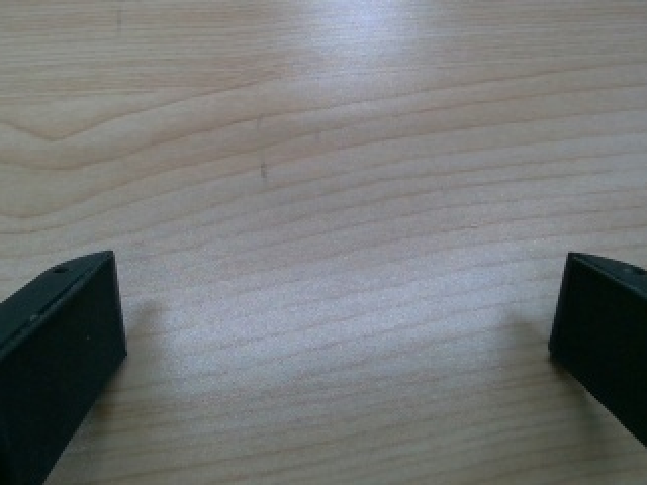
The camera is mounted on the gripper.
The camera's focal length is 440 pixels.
[request] Identify whichever of the spot at pixel (223, 41) and the spot at pixel (597, 306) lies farther from the camera.
[reply] The farther one is the spot at pixel (223, 41).
[request] From where the camera sits, does the spot at pixel (148, 413) lie nearer than the spot at pixel (409, 245)? (yes/no)
[reply] yes
[request] Can you measure the spot at pixel (526, 356) to the spot at pixel (144, 197)? A rough figure will do.
[reply] About 4 inches apart.
